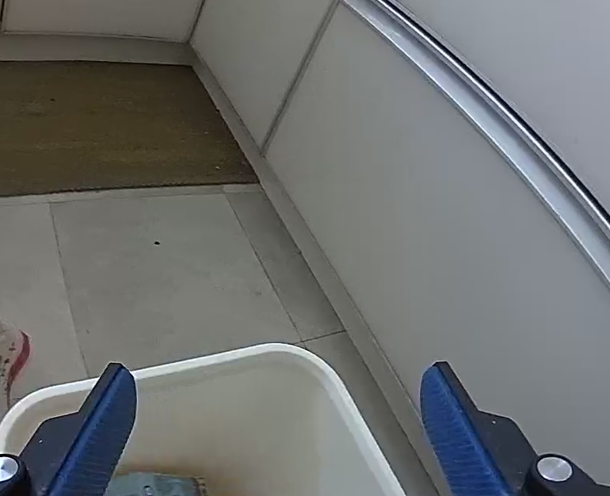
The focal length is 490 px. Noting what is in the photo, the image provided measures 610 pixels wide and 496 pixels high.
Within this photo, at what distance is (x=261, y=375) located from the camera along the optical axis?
0.324m

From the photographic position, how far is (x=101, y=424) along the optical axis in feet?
0.280

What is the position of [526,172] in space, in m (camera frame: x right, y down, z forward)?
(0.206, -0.070, 0.419)

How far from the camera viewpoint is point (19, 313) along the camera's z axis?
516mm

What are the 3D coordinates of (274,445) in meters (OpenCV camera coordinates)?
(-0.024, 0.160, 0.374)

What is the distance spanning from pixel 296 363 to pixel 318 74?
1.481ft

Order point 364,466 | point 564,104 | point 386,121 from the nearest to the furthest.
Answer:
point 364,466 < point 564,104 < point 386,121

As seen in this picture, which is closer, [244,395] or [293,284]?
[244,395]

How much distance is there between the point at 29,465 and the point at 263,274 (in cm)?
66.1

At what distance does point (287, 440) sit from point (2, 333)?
231mm

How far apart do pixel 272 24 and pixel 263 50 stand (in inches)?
1.89

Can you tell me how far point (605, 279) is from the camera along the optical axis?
1.184 feet

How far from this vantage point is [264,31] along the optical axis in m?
0.737

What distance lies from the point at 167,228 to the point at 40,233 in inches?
7.57

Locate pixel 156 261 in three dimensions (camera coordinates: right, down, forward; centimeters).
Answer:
(-20.6, 1.9, 66.0)

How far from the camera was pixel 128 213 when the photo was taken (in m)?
0.696

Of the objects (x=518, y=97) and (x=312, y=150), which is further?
(x=312, y=150)

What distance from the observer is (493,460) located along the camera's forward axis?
85 mm

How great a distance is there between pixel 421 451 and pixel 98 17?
93.0 centimetres

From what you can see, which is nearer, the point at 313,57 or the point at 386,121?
the point at 386,121

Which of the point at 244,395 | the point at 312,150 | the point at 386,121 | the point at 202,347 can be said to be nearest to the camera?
the point at 244,395

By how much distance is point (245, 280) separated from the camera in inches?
27.93

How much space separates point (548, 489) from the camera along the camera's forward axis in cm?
7.4
